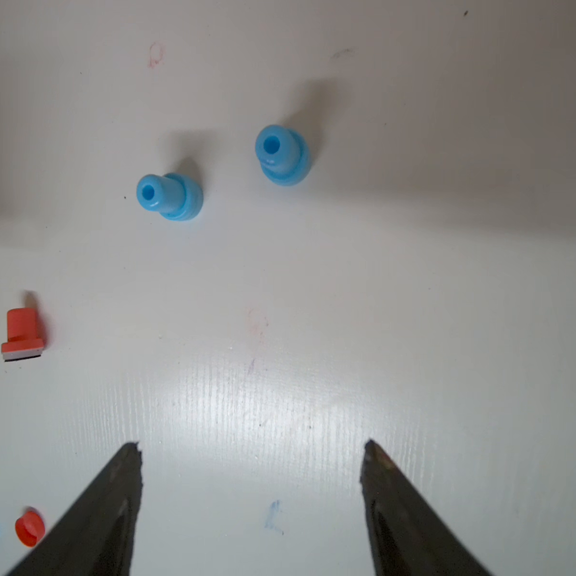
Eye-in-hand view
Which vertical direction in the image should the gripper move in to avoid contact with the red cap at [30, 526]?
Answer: up
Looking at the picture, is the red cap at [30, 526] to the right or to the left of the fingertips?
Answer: left
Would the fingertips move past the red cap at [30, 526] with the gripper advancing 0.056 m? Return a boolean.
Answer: false
